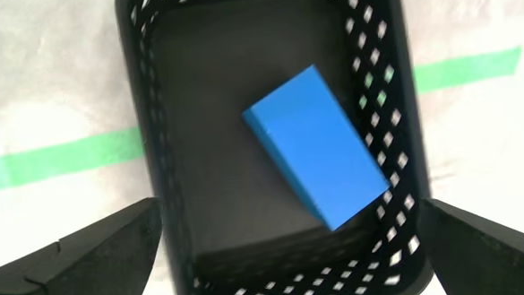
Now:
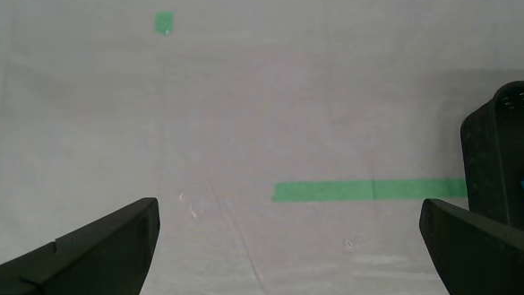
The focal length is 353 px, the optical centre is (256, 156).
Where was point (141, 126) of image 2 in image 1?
out of view
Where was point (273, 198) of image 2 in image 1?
out of view
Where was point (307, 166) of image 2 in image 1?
out of view
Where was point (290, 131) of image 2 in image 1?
out of view
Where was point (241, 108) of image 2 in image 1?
out of view
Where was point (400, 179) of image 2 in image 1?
[57, 144]
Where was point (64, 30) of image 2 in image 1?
out of view
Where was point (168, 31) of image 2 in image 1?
out of view
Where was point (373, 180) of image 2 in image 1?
[10, 155]
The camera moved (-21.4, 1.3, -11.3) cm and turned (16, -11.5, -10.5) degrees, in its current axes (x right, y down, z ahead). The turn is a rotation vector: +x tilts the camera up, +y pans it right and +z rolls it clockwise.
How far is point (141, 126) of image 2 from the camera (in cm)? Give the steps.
Match in image 1: out of view, so can't triangulate
Estimated depth ~ 35.1 cm
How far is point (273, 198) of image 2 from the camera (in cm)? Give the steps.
Match in image 1: out of view, so can't triangulate
Estimated depth ~ 33.3 cm
